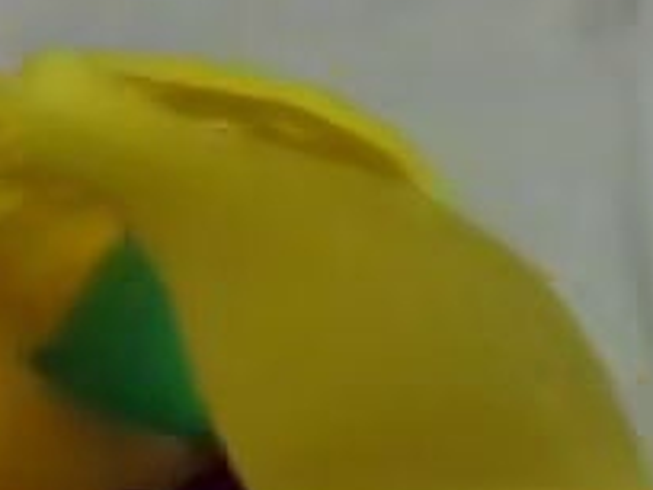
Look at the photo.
Query: Estimate depth: pixel 164,485.
Result: 38.9cm
Query: What's the camera depth reading for pixel 552,94?
Result: 43.0cm
Query: What's the distance to pixel 516,174 from the camera position?
Result: 42.6cm
Query: Give the depth of pixel 366,11 relative to the camera.
Result: 44.1cm
Query: So how far away from us is pixel 193,40 in this picture?
Result: 44.6cm
Query: From the camera, how far is pixel 516,88?
Result: 43.2cm
Query: Depth to pixel 622,341, please.
Result: 41.4cm
